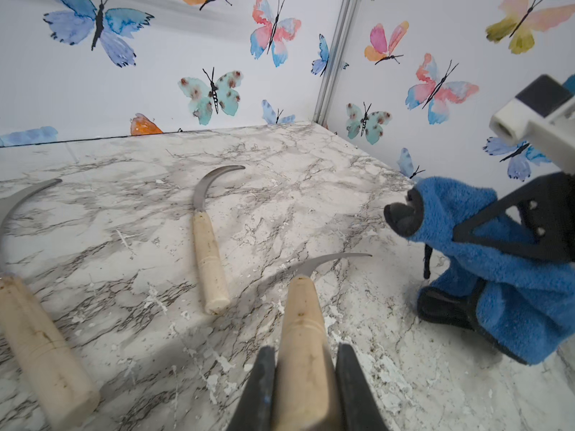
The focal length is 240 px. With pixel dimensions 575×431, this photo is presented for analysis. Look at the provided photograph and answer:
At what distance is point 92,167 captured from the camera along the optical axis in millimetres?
355

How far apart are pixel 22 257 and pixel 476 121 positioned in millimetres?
773

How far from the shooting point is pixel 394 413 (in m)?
0.201

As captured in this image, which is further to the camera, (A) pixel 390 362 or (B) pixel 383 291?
(B) pixel 383 291

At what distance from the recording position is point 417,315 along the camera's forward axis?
0.285m

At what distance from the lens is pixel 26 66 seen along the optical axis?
356 mm

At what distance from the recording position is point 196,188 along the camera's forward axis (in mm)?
355

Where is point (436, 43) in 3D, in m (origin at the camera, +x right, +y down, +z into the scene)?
(0.345, -0.370, 0.549)

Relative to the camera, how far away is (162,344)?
20.4cm

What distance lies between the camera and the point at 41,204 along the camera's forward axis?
28.6 centimetres

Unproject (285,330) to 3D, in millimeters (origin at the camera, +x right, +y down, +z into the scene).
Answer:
(-1, 46, 102)

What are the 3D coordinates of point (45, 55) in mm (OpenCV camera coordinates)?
(-344, -213, 364)

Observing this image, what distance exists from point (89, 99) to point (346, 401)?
54.3 cm

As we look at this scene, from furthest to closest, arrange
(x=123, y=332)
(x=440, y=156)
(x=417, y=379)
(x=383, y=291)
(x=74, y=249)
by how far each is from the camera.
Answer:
(x=440, y=156) > (x=383, y=291) > (x=74, y=249) > (x=417, y=379) > (x=123, y=332)

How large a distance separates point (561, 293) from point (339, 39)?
28.89 inches

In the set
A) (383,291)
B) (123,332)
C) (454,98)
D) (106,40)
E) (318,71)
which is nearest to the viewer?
(123,332)

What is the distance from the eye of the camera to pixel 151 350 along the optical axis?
19.9cm

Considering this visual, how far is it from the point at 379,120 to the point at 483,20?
0.892ft

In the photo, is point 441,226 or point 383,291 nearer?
point 441,226

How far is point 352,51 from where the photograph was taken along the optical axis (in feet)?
2.269

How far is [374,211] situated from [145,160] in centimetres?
39.6

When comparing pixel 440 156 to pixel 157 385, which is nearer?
pixel 157 385

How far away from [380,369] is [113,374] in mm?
224
